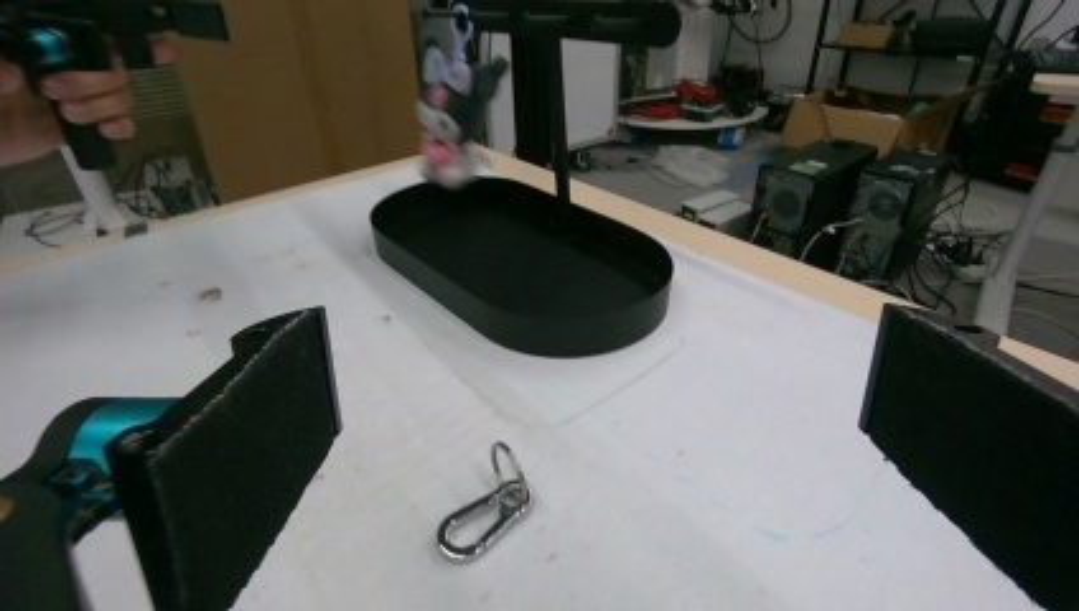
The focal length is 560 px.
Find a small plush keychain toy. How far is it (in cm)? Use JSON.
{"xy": [459, 85], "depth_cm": 45.9}
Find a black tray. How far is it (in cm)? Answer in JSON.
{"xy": [553, 276], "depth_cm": 44.4}
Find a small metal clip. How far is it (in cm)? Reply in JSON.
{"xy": [510, 497], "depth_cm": 26.3}
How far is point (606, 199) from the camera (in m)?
0.633
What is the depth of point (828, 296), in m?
0.436
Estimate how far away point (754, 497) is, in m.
0.260
